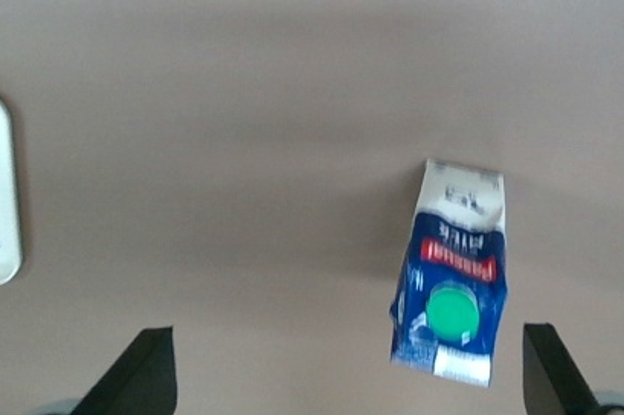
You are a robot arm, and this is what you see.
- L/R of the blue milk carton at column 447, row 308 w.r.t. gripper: right
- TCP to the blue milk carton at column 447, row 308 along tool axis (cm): 21.2
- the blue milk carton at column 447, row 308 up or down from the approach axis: down
